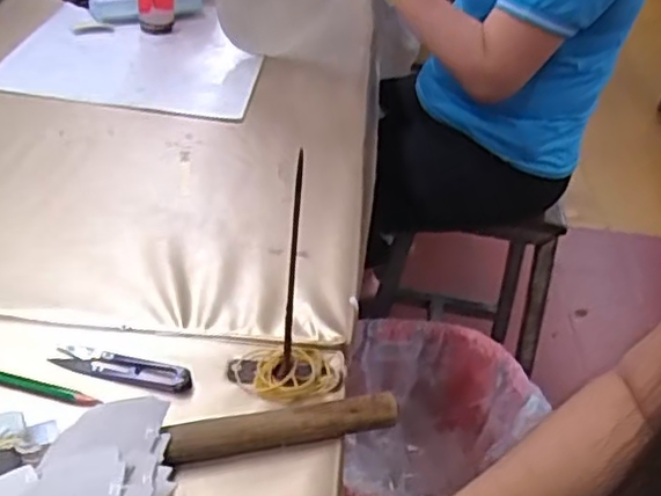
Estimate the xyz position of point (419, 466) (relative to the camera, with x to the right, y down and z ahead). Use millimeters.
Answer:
(130, 319, 1090)

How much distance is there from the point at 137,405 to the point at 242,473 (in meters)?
0.078

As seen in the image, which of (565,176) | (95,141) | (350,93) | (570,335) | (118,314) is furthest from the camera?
(570,335)

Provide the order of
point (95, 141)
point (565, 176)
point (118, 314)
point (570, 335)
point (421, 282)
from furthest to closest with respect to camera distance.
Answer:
point (570, 335) → point (421, 282) → point (565, 176) → point (95, 141) → point (118, 314)

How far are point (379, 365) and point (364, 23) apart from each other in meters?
0.530

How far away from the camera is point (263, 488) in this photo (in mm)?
461

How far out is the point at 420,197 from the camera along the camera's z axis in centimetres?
112.9

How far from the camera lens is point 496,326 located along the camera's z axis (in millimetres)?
1546

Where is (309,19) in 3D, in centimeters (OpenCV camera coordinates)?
(-2.9, -31.7, 103.6)

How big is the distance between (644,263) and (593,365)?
1.364ft

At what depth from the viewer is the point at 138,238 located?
0.642 meters

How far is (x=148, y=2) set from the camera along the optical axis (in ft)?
3.136

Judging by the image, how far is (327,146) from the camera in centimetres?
82.4

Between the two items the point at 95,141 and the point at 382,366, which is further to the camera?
the point at 382,366

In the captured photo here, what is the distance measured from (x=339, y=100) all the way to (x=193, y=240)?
1.173 ft

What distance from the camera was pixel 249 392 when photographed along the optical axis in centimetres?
51.5

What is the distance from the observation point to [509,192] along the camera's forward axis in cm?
114.8

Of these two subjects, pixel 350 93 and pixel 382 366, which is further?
pixel 382 366

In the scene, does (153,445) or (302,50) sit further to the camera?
(302,50)

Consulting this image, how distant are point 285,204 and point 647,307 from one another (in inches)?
60.76

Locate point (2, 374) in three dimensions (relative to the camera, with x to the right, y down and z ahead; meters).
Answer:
(-0.220, 0.085, 0.502)

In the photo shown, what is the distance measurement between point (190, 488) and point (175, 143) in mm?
425

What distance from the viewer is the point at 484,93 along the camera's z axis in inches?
36.36
